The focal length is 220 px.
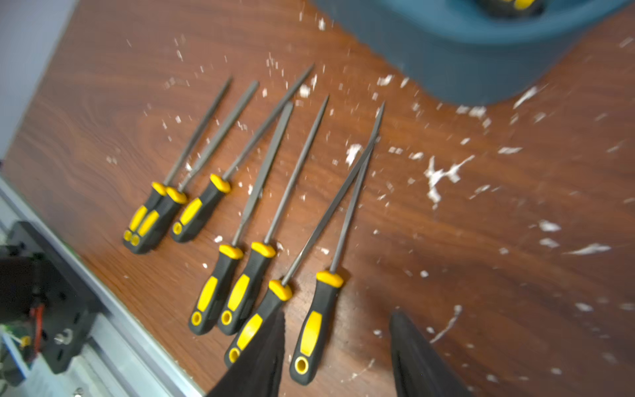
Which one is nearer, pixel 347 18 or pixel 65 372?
pixel 347 18

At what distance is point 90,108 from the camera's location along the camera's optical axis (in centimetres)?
29.2

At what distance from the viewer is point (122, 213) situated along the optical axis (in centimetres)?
23.3

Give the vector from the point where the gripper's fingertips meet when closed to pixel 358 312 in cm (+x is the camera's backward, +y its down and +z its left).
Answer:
(-4.7, 1.6, -1.8)

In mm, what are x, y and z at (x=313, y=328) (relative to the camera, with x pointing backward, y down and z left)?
(-136, 73, 6)

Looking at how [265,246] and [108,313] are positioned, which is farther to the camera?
[108,313]

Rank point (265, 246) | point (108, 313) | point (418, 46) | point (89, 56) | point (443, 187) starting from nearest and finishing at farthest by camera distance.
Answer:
point (418, 46) < point (443, 187) < point (265, 246) < point (108, 313) < point (89, 56)

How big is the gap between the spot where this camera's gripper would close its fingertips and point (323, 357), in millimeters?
66

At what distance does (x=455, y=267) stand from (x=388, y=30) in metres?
0.13

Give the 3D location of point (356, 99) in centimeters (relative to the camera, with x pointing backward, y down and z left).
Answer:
(-16.9, -7.1, -2.5)

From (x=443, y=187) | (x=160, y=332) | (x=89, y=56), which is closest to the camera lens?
(x=443, y=187)

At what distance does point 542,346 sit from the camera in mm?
111

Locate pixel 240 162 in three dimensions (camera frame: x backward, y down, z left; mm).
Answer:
(-195, -30, 72)

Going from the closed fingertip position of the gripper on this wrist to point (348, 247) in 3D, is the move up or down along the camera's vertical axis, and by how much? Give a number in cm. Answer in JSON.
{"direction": "up", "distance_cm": 2.0}

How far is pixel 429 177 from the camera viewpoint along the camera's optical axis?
14.3 centimetres

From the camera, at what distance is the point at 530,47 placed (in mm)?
86

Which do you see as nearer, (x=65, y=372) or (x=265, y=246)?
(x=265, y=246)

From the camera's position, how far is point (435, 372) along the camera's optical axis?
6.2 centimetres

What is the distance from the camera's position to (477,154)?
136mm

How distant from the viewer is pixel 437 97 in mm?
147

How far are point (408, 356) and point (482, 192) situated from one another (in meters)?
0.10

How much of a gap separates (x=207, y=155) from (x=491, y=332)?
240 mm

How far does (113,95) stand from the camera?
0.28m

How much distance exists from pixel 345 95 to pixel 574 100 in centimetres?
13.5

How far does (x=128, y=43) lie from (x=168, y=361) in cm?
35.8

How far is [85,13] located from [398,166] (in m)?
0.53

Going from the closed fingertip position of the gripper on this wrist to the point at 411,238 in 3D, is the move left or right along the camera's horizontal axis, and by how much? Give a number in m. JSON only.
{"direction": "right", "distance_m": 0.051}
